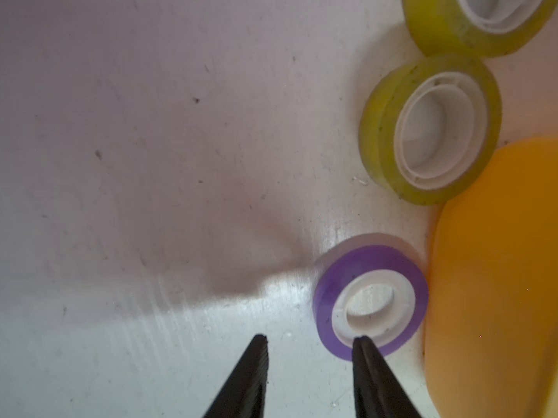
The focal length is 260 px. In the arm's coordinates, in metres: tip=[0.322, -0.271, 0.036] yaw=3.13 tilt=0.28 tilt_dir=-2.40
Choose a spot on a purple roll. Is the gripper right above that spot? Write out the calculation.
Purple roll: at (376, 264)
Spot straight below the gripper: (297, 309)
Error right in the image ≈ 0.033 m
Error up in the image ≈ 0.020 m
Image right, in the arm's axes = (cos(yaw), sin(yaw)) = (cos(3.13), sin(3.13)) = (-1.000, 0.012)
Image up, in the arm's axes = (-sin(yaw), cos(yaw)) = (-0.012, -1.000)
Move = error right × image right + error up × image up = 0.033 × (-1.000, 0.012) + 0.020 × (-0.012, -1.000) = (-0.033, -0.020) m
Goal = tip + move = (0.322, -0.271) + (-0.033, -0.020) = (0.289, -0.291) m
Distance to move = √((-0.033)² + (-0.020)²) = 0.039 m
Lined up (within 0.02 m)? 0.039 ≥ 0.02, so no
